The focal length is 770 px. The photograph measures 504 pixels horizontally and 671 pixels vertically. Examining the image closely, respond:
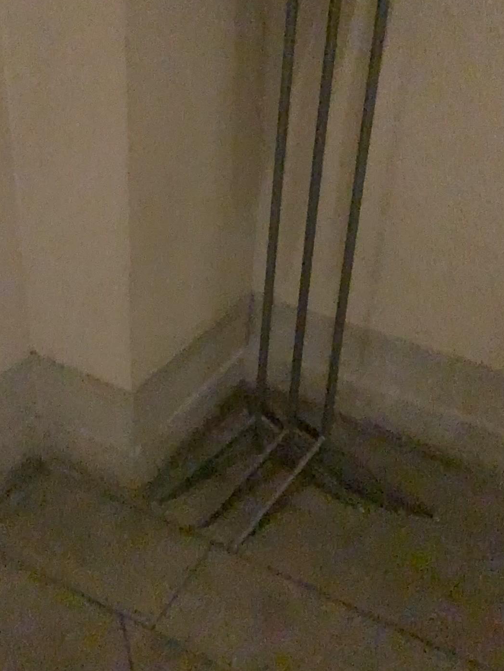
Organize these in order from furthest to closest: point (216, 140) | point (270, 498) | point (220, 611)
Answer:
point (270, 498) → point (216, 140) → point (220, 611)

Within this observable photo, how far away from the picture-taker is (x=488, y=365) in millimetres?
1999

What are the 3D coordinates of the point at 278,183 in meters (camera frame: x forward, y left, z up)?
(1.97, -0.07, 0.39)

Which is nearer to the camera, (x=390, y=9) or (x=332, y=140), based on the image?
(x=390, y=9)

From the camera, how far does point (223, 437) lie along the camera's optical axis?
6.84 ft

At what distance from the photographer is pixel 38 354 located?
187cm

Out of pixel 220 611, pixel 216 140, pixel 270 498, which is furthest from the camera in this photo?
pixel 270 498

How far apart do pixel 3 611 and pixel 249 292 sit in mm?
1031

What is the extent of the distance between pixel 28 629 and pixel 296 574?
0.58 metres

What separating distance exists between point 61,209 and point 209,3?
0.54m

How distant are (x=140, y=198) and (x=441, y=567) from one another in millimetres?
1084

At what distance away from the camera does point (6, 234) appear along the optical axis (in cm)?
170

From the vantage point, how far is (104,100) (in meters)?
1.44

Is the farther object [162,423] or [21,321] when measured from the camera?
[162,423]

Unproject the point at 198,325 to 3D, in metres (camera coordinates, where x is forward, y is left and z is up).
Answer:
(2.05, 0.14, 0.03)

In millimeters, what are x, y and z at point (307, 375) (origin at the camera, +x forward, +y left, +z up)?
(2209, -157, -114)

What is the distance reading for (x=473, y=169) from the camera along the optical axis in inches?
70.0

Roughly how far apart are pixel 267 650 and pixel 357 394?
82 cm

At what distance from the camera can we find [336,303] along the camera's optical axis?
1788mm

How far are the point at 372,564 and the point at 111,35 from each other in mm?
1281

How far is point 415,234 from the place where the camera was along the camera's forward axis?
6.33 feet

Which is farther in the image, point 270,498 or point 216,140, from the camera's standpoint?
point 270,498

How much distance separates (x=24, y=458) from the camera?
1.98m
